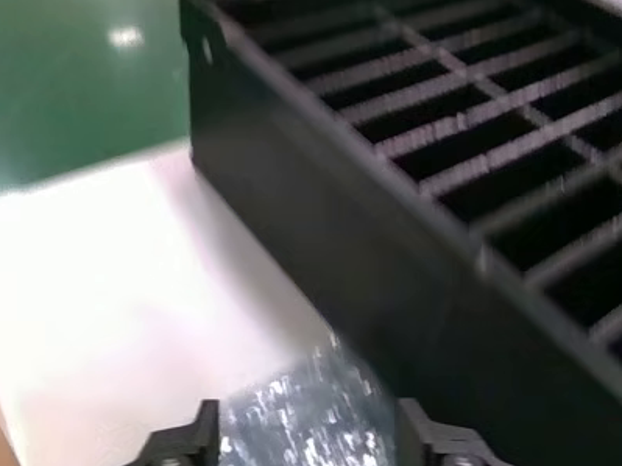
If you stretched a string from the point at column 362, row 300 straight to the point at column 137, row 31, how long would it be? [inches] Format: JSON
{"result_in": 86.7}

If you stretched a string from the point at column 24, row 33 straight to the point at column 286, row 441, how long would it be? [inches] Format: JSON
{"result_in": 90.2}

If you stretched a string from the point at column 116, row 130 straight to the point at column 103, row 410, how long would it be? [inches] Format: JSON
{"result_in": 64.9}

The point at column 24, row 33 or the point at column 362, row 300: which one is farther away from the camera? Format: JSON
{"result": "point at column 24, row 33"}

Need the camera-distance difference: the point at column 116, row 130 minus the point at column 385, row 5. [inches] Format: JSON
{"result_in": 54.4}

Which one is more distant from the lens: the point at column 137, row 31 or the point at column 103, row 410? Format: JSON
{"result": "point at column 137, row 31"}

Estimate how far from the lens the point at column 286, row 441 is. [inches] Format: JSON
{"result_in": 14.6}

